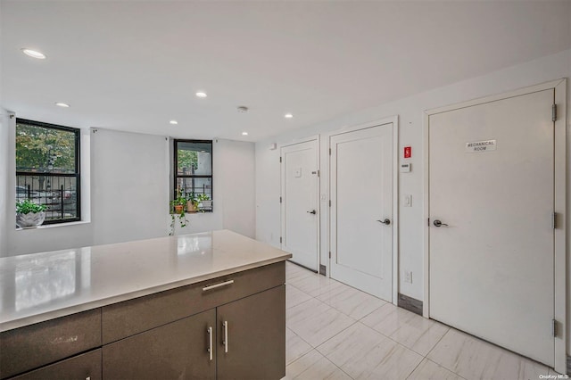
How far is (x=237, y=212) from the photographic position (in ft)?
15.9

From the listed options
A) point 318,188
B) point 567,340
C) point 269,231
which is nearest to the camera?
point 567,340

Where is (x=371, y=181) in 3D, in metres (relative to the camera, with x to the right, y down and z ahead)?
(1.06, -0.10, 2.81)

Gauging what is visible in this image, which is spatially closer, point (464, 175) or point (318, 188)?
point (464, 175)

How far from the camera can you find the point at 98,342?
3.02ft

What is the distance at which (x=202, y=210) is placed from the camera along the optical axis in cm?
475

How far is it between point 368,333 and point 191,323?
5.60ft

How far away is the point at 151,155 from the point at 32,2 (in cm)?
336

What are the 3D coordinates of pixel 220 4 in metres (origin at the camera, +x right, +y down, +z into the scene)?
(-0.34, -0.98, 1.21)

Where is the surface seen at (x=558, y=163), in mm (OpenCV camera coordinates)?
(1974, -190, 1649)

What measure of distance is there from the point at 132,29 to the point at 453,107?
2616 mm

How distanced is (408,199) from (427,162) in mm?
429

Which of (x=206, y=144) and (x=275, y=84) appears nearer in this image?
(x=275, y=84)

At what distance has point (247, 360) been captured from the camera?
1.33 metres

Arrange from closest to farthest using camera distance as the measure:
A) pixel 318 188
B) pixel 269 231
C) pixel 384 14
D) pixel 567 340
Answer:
pixel 384 14, pixel 567 340, pixel 318 188, pixel 269 231

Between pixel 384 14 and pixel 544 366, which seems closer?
pixel 384 14

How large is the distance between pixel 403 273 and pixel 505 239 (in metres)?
0.96

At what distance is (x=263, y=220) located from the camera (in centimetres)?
479

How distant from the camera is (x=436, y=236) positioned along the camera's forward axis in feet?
7.43

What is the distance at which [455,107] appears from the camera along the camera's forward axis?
2.12 m

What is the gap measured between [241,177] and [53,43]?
3.52 meters

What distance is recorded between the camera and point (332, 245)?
130 inches

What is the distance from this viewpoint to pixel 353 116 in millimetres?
2996
